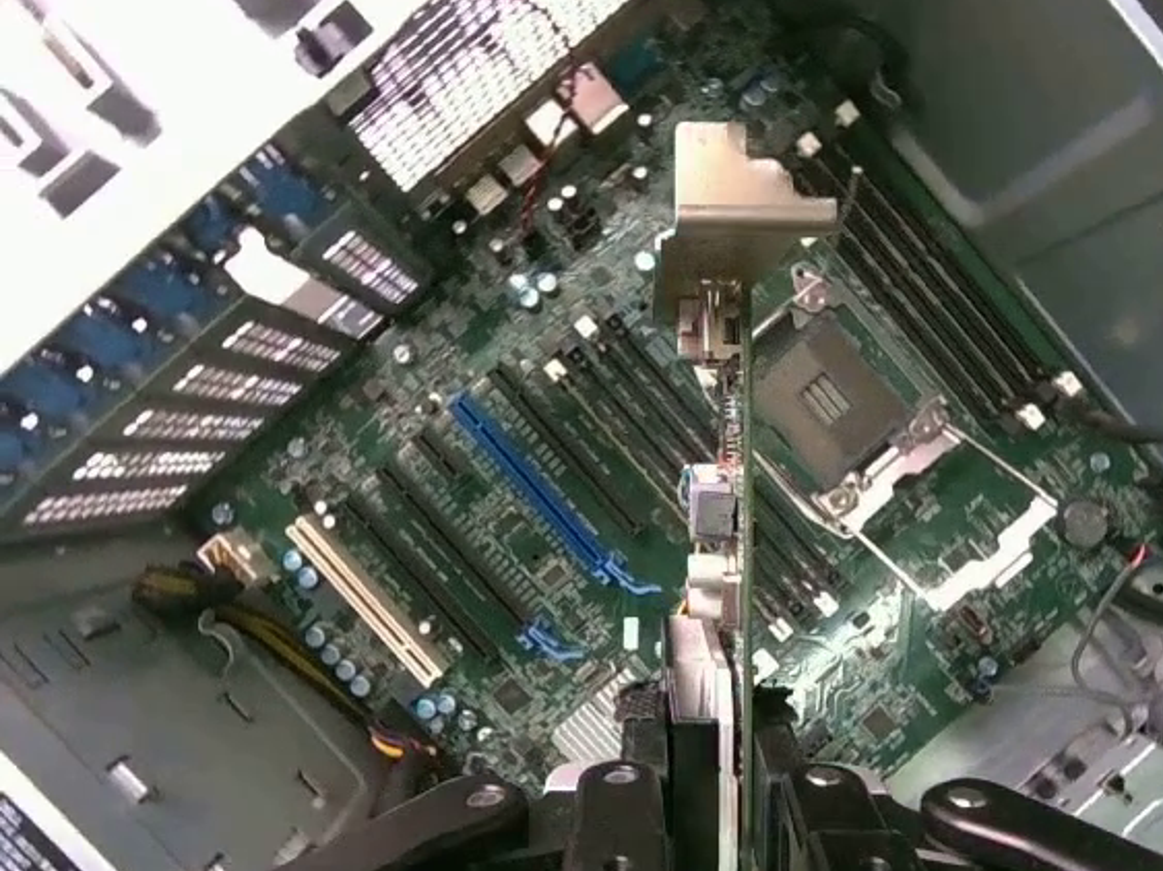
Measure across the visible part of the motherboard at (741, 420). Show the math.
Real size ~ 30.6 cm
Edge pixels: (405, 706), (961, 235)
Size in the image = sqrt((961 - 405)**2 + (706 - 235)**2) = 729 px
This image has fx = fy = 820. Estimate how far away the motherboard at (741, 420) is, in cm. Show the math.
Distance from the camera = focal length * real size / size in the image = 820 * 30.6 / 729 = 34.4 cm
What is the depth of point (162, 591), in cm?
26.8
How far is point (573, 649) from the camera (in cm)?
34.1
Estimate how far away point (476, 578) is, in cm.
33.2
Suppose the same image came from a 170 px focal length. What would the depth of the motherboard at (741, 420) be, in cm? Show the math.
Distance from the camera = focal length * real size / size in the image = 170 * 30.6 / 729 = 7.1 cm
